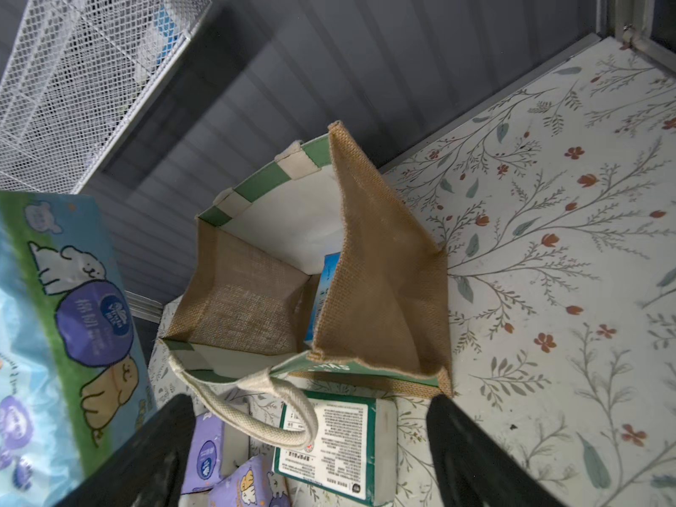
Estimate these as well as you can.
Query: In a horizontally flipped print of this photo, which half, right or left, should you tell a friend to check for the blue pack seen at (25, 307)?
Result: Right.
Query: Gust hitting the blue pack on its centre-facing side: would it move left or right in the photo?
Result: Left.
